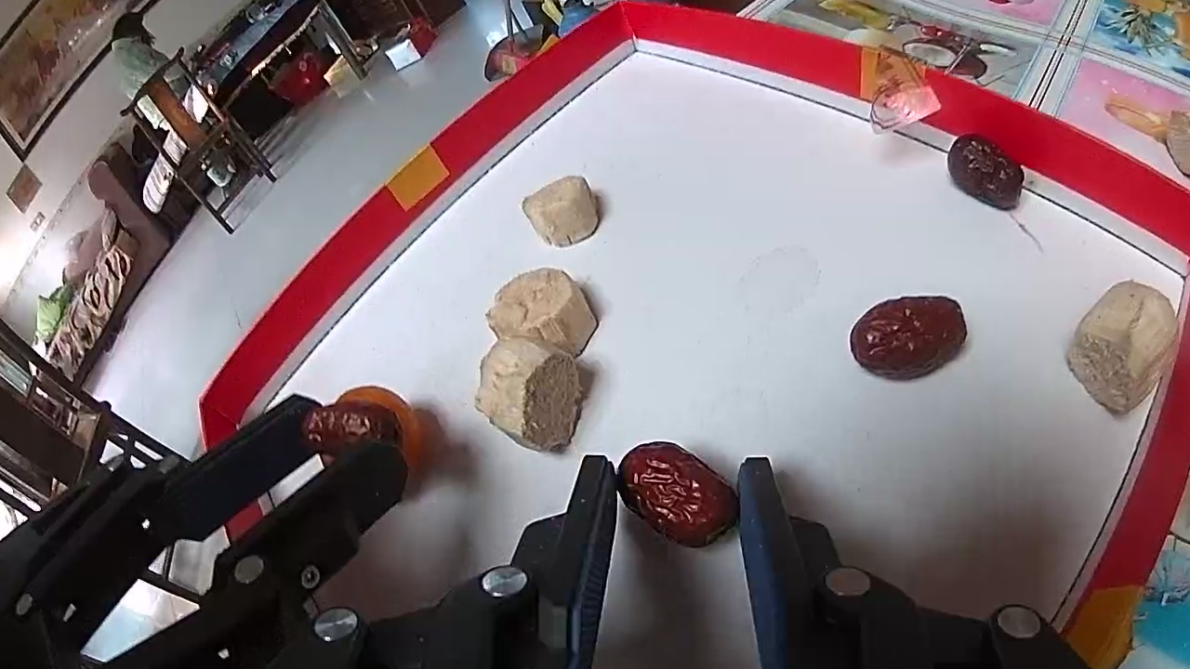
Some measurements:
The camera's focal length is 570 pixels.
### Check which of the brown fruit seen at (985, 172) and the wrinkled red date seen at (669, 486) is farther from the camera.
brown fruit

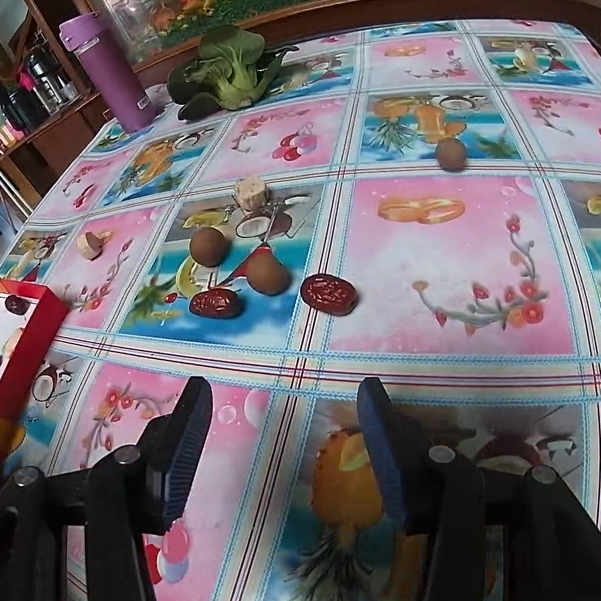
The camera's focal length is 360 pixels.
### Check which of the beige chunk seen at (251, 189) and the wrinkled red date seen at (325, 292) is farther from the camera.
beige chunk

